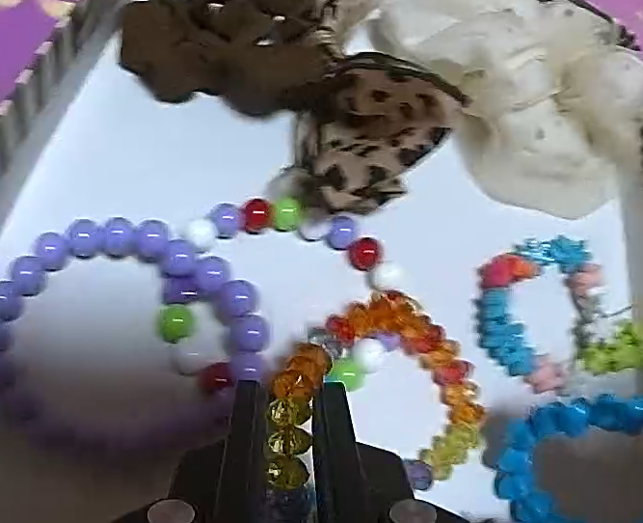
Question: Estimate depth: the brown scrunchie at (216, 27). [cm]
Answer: Maybe 17.4cm.

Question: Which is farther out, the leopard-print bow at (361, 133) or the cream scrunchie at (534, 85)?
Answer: Farther: the cream scrunchie

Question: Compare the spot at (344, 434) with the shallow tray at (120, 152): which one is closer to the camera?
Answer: The spot at (344, 434) is closest.

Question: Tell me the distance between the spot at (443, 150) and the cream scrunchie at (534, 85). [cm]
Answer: Around 4.2cm.

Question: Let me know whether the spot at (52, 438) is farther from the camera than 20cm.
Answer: no

